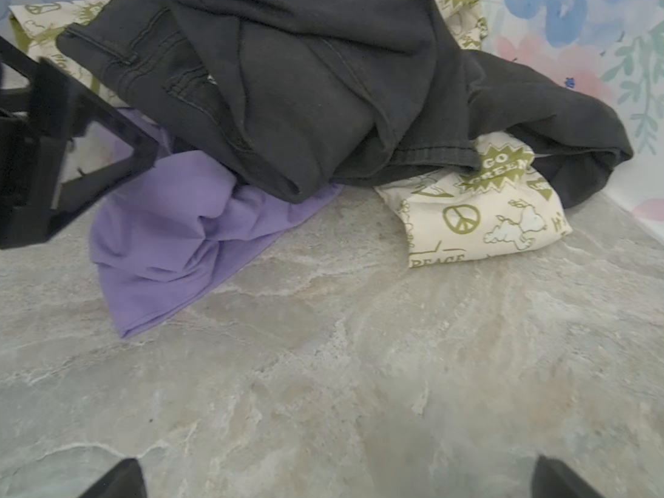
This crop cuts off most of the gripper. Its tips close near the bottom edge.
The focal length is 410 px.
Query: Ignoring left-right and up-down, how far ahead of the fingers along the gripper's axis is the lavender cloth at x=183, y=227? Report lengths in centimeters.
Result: It's 18.8 centimeters.
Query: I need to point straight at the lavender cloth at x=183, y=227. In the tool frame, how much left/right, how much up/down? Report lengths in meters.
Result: You'd move 0.102 meters to the left and 0.023 meters down.
